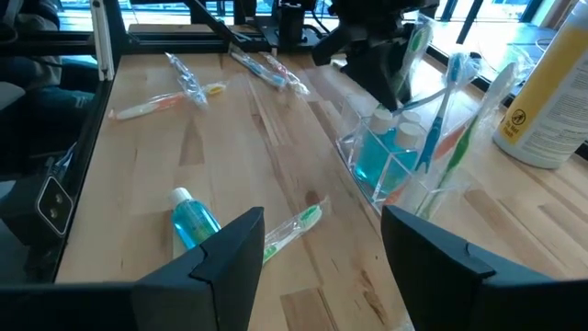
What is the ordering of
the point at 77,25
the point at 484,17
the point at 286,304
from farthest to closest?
1. the point at 484,17
2. the point at 77,25
3. the point at 286,304

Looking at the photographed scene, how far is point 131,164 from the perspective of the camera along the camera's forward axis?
361 mm

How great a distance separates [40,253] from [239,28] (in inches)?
24.22

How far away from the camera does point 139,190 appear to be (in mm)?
333

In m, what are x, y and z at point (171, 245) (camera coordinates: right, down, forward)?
(-0.125, 0.078, 0.288)

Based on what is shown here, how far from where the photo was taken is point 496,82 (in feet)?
0.90

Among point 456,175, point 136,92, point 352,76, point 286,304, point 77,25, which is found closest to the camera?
point 286,304

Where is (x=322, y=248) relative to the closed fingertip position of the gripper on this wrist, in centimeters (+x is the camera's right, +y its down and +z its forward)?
(1.3, 6.7, 19.5)

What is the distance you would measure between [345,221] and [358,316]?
10.5cm

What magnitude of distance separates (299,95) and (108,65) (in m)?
0.33

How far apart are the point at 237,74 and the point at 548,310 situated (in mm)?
578

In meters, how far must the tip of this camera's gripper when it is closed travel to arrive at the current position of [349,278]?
0.20

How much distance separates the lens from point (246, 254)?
0.08 metres

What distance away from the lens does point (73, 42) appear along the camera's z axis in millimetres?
542

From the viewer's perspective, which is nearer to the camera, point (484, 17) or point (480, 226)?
point (480, 226)

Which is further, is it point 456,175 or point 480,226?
point 480,226

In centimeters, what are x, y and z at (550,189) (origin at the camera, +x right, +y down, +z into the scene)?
(35.4, 3.5, 41.6)

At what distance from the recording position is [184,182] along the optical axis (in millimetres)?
350

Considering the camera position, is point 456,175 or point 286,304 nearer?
point 286,304

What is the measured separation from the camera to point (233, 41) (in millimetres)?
631

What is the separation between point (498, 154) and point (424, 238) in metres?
0.48

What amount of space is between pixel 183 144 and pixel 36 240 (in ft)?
0.61

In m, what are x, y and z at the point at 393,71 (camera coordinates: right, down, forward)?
(0.106, -0.106, 0.336)

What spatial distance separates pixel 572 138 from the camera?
16.05 inches

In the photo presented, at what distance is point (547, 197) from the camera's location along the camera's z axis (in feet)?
1.32

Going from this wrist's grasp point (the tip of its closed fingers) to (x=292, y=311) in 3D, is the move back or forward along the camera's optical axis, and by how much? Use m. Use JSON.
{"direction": "forward", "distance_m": 0.145}

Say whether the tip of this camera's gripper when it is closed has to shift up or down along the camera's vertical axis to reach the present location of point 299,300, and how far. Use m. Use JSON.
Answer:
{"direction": "down", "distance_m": 0.101}
